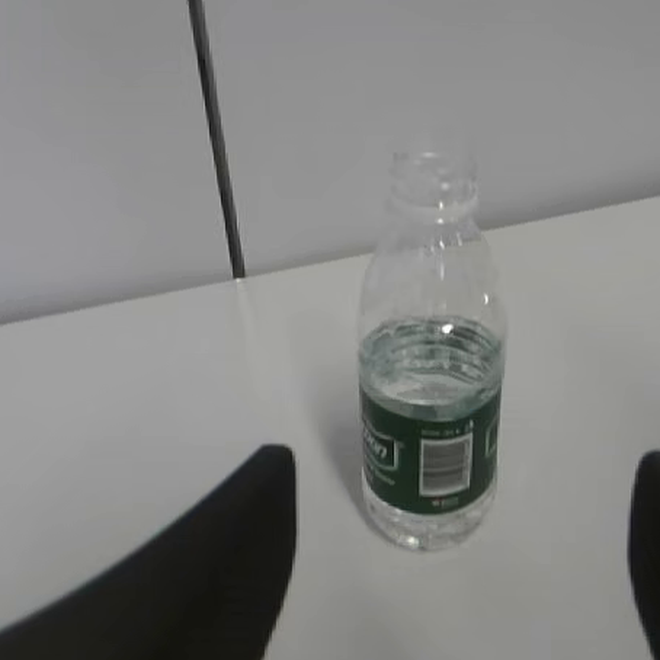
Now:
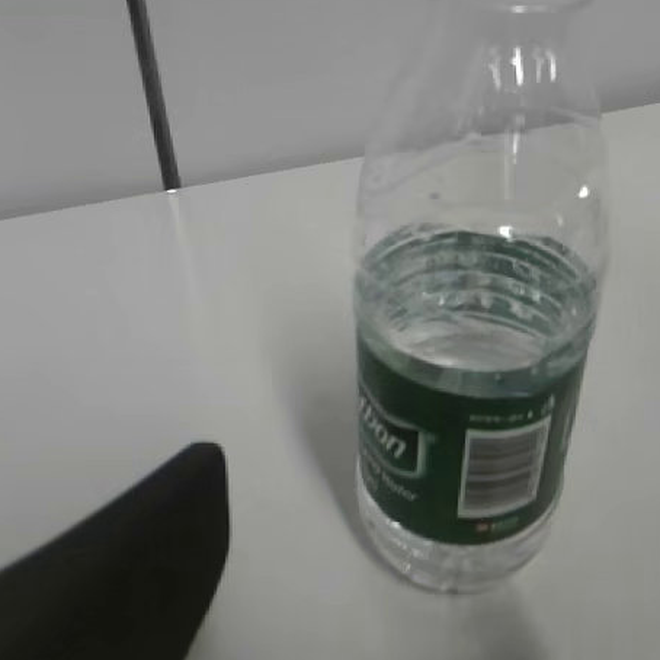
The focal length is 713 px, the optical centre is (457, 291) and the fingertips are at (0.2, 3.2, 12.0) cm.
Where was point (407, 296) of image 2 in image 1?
[386, 363]
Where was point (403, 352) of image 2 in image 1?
[384, 395]
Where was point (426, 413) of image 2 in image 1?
[397, 430]
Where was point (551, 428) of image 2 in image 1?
[474, 440]
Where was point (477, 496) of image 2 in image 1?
[430, 481]
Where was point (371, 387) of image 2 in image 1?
[367, 416]
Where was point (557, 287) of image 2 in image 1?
[474, 353]
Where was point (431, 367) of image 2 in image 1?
[398, 402]
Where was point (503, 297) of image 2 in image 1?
[441, 361]
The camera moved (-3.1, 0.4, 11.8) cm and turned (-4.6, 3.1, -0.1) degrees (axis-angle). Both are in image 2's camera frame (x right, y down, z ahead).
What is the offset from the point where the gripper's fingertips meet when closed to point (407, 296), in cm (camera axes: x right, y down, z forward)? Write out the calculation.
In image 1: (386, 363)
Lens distortion: small
Without the rotation = (386, 363) rotated by (4.6, -3.1, 0.1) degrees = (347, 306)
Parallax in x = 347 − 407 = -60 px
Pixels from centre = 347 − 457 = -110 px
Depth = (focal length × move right − pixels from centre × move ahead) ÷ parallax = (713 × (-3.1) − (-110) × 11.8) ÷ (-60) = (-2210.3 − (-1298)) ÷ (-60) = -912.3 ÷ (-60) = 15.2 cm
Right of the camera = (x − centre x) × depth ÷ focal length = (407 − 457) × 15.2 ÷ 713 = -1.1 cm
Down from the camera = (y − centre y) × depth ÷ focal length = (296 − 291) × 15.2 ÷ 713 = 0.1 cm
From the fingertips = (right, down, depth) − fingertips = (-1.1, 0.1, 15.2) − (0.2, 3.2, 12.0) = (-1.3, -3.1, 3.2) cm
Between the fingers? no
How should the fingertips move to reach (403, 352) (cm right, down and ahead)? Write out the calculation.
In image 1: (384, 395)
Lens distortion: small
Without the rotation = (384, 395) rotated by (4.6, -3.1, 0.1) degrees = (345, 337)
Parallax in x = 345 − 403 = -58 px
Pixels from centre = 345 − 457 = -112 px
Depth = (focal length × move right − pixels from centre × move ahead) ÷ parallax = (713 × (-3.1) − (-112) × 11.8) ÷ (-58) = (-2210.3 − (-1321.6)) ÷ (-58) = -888.7 ÷ (-58) = 15.3 cm
Right of the camera = (x − centre x) × depth ÷ focal length = (403 − 457) × 15.3 ÷ 713 = -1.2 cm
Down from the camera = (y − centre y) × depth ÷ focal length = (352 − 291) × 15.3 ÷ 713 = 1.3 cm
From the fingertips = (right, down, depth) − fingertips = (-1.2, 1.3, 15.3) − (0.2, 3.2, 12.0) = (-1.4, -1.9, 3.3) cm
Between the fingers? no
